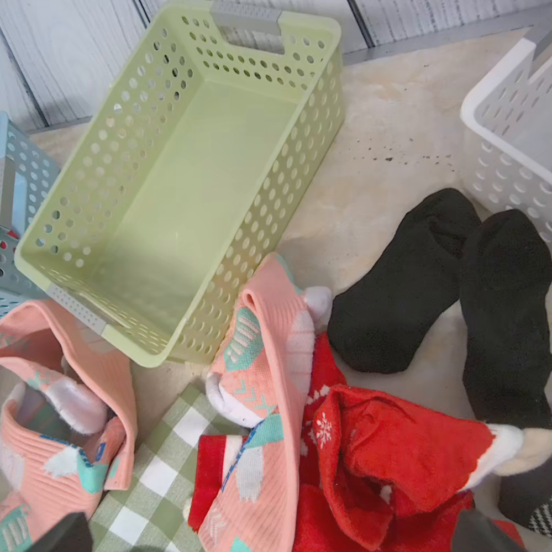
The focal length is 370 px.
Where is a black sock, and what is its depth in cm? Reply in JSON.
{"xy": [387, 310], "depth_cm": 29.6}
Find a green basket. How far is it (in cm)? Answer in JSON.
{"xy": [188, 172], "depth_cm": 40.7}
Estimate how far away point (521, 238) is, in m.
0.244
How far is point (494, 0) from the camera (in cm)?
34.3
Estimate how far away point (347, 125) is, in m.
0.360
